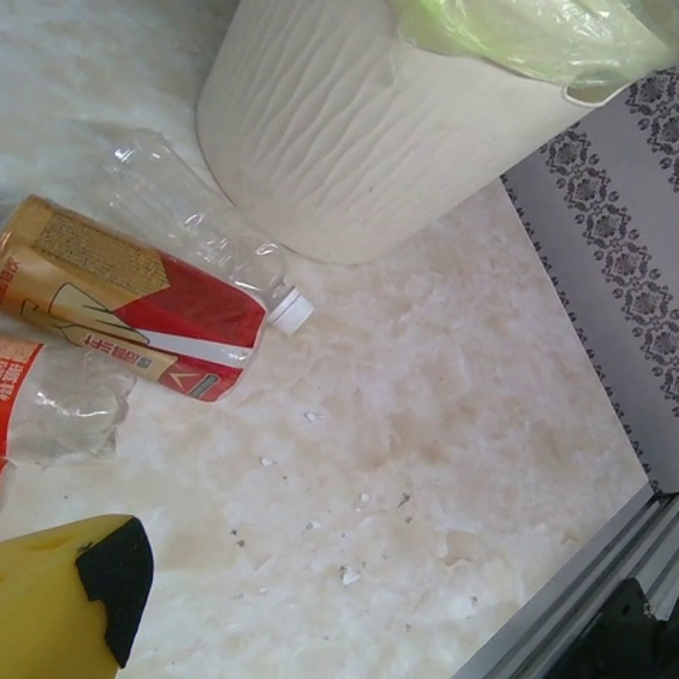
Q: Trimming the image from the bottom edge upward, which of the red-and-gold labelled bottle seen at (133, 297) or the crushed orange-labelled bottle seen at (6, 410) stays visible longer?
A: the red-and-gold labelled bottle
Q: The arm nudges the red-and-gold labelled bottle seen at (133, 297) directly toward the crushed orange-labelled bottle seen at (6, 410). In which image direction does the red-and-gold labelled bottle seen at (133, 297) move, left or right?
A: left
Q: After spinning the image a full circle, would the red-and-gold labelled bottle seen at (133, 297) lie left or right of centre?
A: left
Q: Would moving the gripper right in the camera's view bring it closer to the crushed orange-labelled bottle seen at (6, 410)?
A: no
